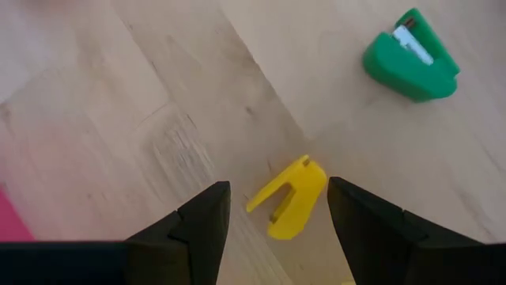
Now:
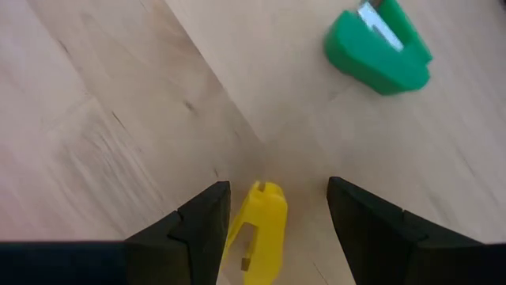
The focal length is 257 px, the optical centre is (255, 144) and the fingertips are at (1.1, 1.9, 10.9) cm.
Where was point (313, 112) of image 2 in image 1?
[352, 115]
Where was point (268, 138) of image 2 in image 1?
[313, 136]
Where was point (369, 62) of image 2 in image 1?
[403, 74]
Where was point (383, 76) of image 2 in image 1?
[415, 86]
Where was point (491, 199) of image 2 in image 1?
out of view
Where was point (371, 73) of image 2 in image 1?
[405, 83]
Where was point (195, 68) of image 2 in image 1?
[254, 80]
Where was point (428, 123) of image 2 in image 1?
[456, 126]
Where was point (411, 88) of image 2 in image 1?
[440, 96]
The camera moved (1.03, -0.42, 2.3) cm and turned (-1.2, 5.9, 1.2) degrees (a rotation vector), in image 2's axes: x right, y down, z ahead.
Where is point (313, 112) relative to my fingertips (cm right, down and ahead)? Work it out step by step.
In image 1: (352, 115)
Lens distortion: small
Corrected for the turn = (352, 115) rotated by (1.2, -5.9, -1.2) degrees = (322, 109)
Parallax in x = 322 − 313 = 9 px, too small to triangulate
Depth by eye ≈ 10.5 cm
Right of the camera = (x − centre x) × depth / focal length = (313 − 255) × 10.5 / 257 = 2.4 cm
Down from the camera = (y − centre y) × depth / focal length = (112 − 144) × 10.5 / 257 = -1.3 cm
Offset = (right, down, depth) − fingertips = (2.4, -1.3, 10.5) − (1.1, 1.9, 10.9) = (1.3, -3.2, -0.4) cm
Would closing now pinch that exact spot? no
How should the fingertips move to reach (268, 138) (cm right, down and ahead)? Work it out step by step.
In image 1: (313, 136)
Lens distortion: small
Corrected for the turn = (313, 136) rotated by (1.2, -5.9, -1.2) degrees = (286, 130)
Parallax in x = 286 − 268 = 18 px
Pixels from centre = 286 − 255 = 31 px
Depth = (focal length × move right − pixels from centre × move ahead) / parallax = (257 × 1.03 − 31 × 2.3) / 18 = (264.71 − 71.3) / 18 = 193.41 / 18 = 10.7 cm
Right of the camera = (x − centre x) × depth / focal length = (268 − 255) × 10.7 / 257 = 0.5 cm
Down from the camera = (y − centre y) × depth / focal length = (138 − 144) × 10.7 / 257 = -0.2 cm
Offset = (right, down, depth) − fingertips = (0.5, -0.2, 10.7) − (1.1, 1.9, 10.9) = (-0.6, -2.1, -0.2) cm
Would closing now pinch that exact spot? no
